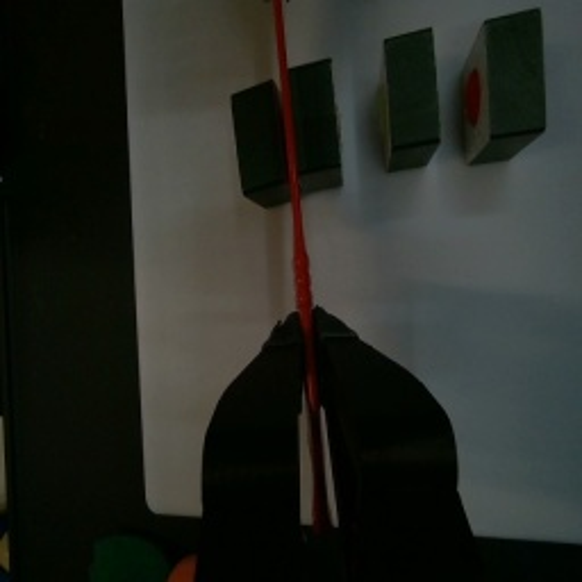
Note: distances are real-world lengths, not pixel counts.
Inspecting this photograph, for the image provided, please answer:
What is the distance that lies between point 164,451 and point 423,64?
20.4cm

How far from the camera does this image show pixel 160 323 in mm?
207

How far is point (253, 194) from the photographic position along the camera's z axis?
0.171 m

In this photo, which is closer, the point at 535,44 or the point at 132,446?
the point at 535,44

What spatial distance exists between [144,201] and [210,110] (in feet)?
0.181

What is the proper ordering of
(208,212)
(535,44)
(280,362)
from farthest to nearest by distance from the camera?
(208,212)
(535,44)
(280,362)

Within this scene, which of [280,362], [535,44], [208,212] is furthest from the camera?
[208,212]

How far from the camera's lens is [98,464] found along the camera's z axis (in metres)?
0.221

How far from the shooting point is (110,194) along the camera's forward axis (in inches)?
8.41

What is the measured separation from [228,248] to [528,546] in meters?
0.190

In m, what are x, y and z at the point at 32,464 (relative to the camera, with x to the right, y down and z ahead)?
(-0.171, 0.085, 0.231)

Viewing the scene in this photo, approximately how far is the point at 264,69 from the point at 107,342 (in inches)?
6.00

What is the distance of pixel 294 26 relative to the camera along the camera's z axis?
0.615 feet

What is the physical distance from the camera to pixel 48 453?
0.228m

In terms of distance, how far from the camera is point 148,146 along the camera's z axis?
8.10 inches

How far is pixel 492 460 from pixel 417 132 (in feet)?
0.406

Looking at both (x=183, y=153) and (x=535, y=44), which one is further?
(x=183, y=153)

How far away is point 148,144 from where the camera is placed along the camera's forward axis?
206 millimetres

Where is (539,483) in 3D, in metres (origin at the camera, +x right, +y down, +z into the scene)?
(0.119, 0.069, 0.169)

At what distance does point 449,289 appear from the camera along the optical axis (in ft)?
0.567

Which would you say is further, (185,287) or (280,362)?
(185,287)

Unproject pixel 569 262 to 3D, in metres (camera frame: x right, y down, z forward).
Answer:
(0.129, -0.010, 0.164)

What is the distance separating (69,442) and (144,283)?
9.5 centimetres
